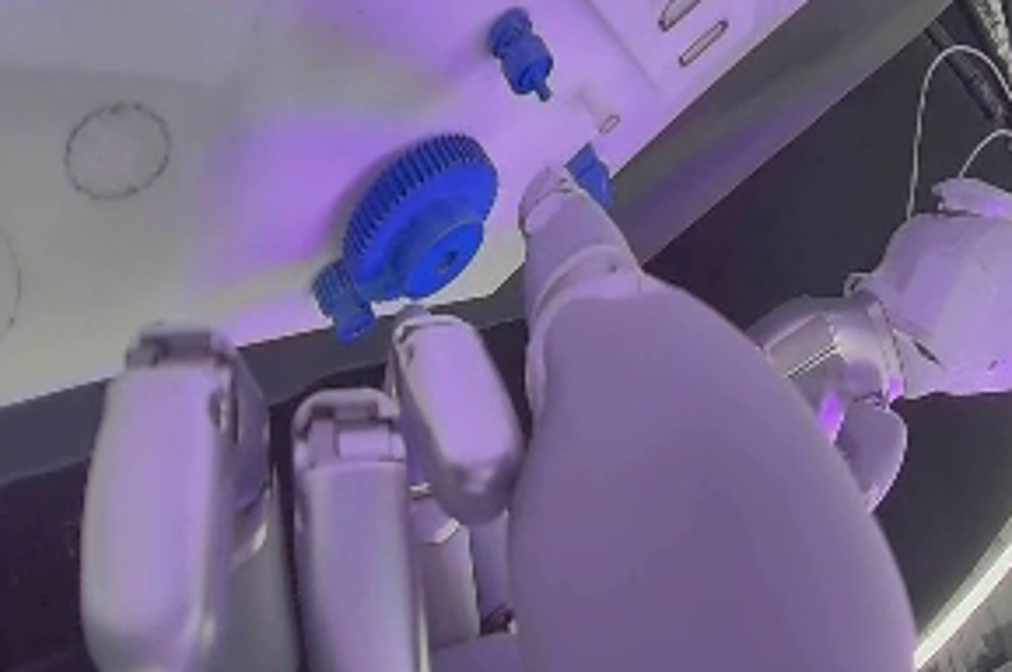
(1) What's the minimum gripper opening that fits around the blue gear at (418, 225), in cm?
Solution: Maybe 5.6 cm.
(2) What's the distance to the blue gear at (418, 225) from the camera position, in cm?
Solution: It's 14.8 cm away.
